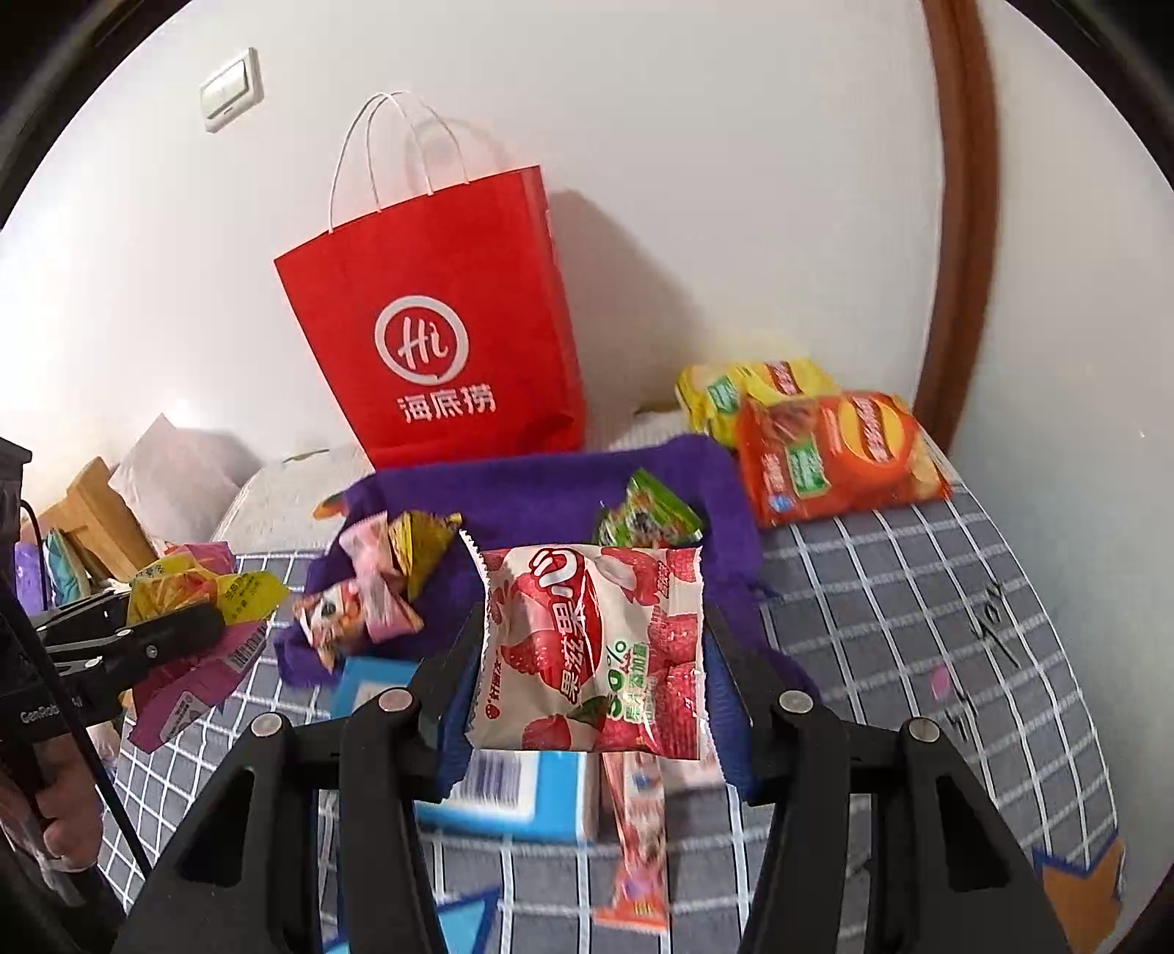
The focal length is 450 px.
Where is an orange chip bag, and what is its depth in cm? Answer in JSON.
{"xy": [813, 459], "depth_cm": 32.8}
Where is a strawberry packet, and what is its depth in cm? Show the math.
Position in the image: (593, 634)
Edge pixels: (484, 640), (700, 651)
Span in pixels = √((700 - 484)² + (651 - 640)²) = 216 px
Physical span ≈ 5.1 cm
Depth = focal length × physical span / span in pixels = 450 × 5.1 / 216 = 10.6 cm
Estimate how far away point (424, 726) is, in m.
0.071
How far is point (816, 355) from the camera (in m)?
0.478
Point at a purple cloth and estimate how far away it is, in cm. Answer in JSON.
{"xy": [544, 498], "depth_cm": 39.1}
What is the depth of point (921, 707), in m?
0.210
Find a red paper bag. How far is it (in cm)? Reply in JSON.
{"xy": [430, 306], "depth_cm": 31.5}
